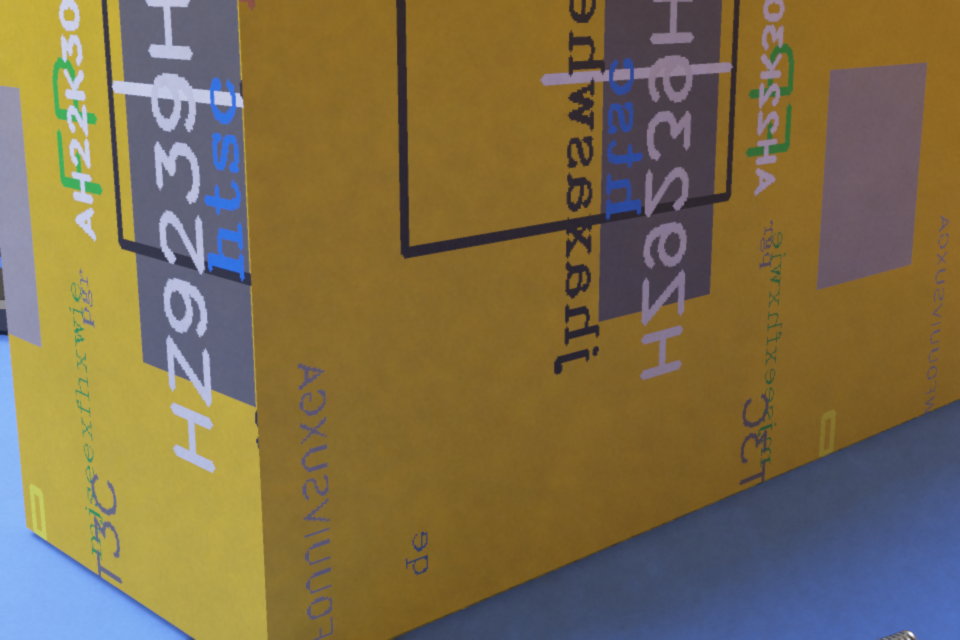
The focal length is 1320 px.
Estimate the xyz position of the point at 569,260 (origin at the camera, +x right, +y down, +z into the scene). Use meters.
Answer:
(0.011, -0.007, 0.166)

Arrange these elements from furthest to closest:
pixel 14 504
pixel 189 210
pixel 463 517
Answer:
pixel 14 504 > pixel 463 517 > pixel 189 210

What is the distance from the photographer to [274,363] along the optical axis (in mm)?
137

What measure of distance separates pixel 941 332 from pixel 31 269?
155 mm

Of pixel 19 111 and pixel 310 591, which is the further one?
pixel 19 111

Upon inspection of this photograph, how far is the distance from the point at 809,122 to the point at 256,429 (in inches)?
4.00

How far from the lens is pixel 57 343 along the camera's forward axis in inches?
6.69

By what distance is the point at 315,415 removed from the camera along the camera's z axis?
0.467ft

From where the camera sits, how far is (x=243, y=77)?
0.129m

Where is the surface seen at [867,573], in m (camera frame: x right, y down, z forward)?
(0.051, 0.034, 0.175)

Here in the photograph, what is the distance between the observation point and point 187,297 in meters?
0.144

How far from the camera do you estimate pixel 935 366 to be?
23.7 cm

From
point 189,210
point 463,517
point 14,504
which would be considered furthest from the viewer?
point 14,504

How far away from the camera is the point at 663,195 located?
17.6 cm

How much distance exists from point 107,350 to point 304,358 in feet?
0.109

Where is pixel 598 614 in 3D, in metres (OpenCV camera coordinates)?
(0.015, 0.036, 0.164)

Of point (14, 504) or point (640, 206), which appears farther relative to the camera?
point (14, 504)

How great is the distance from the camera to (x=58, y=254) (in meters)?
0.165

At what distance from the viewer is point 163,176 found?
0.143 m

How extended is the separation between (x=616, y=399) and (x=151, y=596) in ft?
0.213

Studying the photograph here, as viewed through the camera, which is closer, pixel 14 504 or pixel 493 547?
pixel 493 547

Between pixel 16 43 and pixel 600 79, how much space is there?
7.3 centimetres

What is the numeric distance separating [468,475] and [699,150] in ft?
0.183
